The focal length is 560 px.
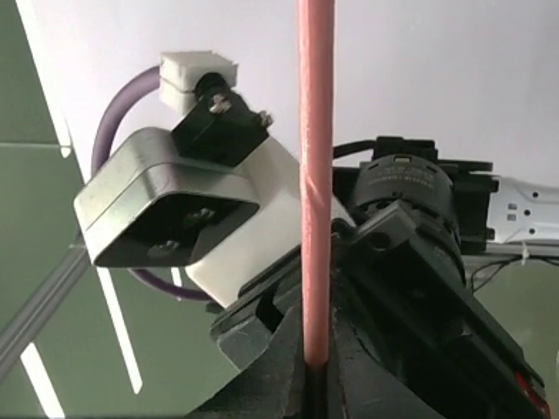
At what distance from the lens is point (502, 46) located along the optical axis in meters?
0.713

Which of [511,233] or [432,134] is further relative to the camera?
[432,134]

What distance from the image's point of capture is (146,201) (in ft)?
0.583

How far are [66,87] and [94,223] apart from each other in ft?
2.390

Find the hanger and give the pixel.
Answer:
(315, 114)

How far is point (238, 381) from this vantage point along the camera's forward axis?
0.295 ft

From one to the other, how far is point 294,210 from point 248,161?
2.4 cm

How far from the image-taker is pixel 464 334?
0.177m

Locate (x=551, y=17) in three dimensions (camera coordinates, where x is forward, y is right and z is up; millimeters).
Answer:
(682, 338, 239)

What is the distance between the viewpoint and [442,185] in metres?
0.277

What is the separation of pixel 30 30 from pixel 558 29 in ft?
2.318

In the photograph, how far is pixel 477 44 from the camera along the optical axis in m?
0.718

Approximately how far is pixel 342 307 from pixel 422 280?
36 millimetres

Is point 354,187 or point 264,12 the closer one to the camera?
point 354,187

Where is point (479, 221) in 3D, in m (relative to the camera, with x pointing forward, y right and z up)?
(0.536, 0.197, -0.012)

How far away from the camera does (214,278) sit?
0.711ft

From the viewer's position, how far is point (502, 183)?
0.527m

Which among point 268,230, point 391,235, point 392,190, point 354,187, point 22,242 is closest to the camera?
point 391,235
